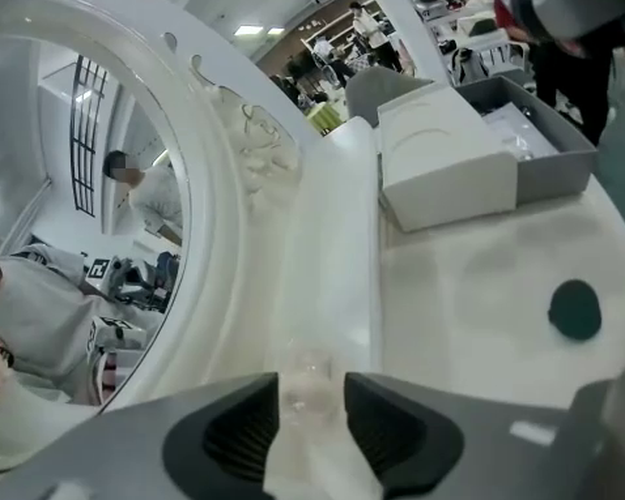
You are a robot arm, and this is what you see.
The camera sees pixel (399, 227) at a depth of 26.7 cm.
For pixel (157, 125) versus pixel (472, 321), the deeper object is pixel (157, 125).
The photo places pixel (415, 328) at a depth of 18.7 cm.
Seen from the camera, pixel (209, 293) lies at a depth of 15.0 cm.
Judging by eye, pixel (464, 125) is 18.9 cm from the camera.
Pixel (370, 247) lies at roughly 17.2 cm from the camera.
